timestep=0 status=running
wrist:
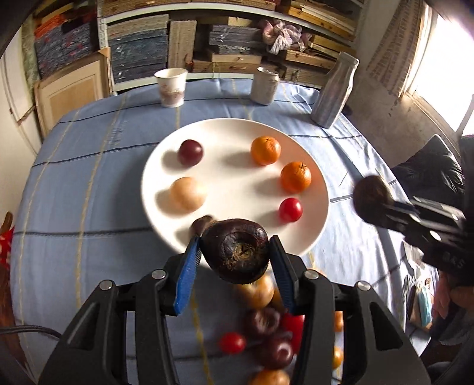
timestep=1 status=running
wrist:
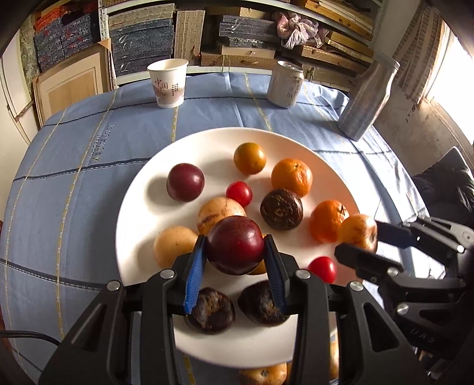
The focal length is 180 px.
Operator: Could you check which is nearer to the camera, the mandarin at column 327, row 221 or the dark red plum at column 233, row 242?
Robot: The dark red plum.
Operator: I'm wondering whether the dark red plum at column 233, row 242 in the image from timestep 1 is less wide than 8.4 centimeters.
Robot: Yes.
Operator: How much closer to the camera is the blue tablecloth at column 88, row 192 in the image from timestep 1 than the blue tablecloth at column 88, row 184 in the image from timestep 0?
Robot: 4.5 centimeters.
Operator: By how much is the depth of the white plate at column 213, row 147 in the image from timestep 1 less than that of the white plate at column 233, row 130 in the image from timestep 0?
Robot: 8.9 centimeters.
